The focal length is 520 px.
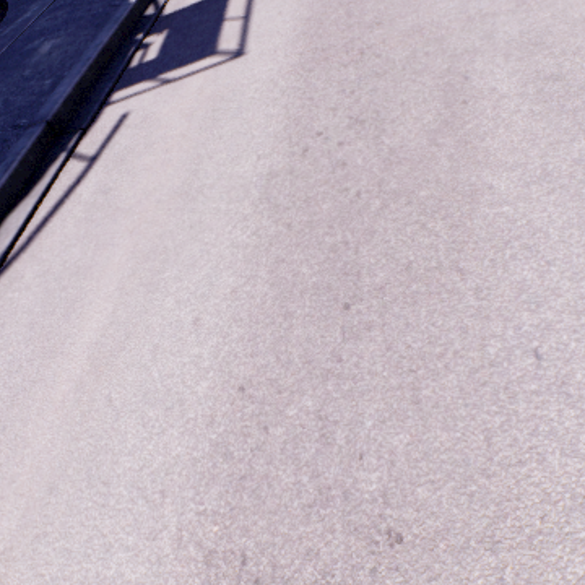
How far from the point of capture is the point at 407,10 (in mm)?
5469

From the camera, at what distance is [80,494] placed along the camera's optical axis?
2649 millimetres

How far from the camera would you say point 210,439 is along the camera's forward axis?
267cm

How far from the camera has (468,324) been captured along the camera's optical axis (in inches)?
107

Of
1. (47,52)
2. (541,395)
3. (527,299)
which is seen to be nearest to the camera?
(541,395)

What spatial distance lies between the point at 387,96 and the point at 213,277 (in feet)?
7.16

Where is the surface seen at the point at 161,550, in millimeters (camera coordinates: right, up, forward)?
(-616, -1203, 2325)

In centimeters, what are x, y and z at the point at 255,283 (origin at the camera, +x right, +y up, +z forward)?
(-25, 5, 339)

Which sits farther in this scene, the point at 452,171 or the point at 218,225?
the point at 218,225

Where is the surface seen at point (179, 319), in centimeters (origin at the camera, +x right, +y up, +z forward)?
(-76, -18, 337)

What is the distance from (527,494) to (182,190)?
11.3 ft

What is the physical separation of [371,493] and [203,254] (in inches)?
83.9

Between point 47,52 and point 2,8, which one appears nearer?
point 47,52

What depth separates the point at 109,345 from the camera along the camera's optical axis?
3397mm

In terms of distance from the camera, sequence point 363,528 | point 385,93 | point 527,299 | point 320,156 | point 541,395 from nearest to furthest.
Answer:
point 363,528, point 541,395, point 527,299, point 320,156, point 385,93

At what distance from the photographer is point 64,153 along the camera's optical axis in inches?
226

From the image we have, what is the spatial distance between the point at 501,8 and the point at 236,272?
11.3 ft

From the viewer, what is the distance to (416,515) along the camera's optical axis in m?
2.15

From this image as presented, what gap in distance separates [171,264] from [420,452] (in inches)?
89.2

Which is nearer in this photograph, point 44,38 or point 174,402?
point 174,402

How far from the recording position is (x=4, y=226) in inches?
196

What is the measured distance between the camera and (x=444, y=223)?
3.26 metres

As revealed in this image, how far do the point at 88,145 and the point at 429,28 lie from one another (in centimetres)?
376
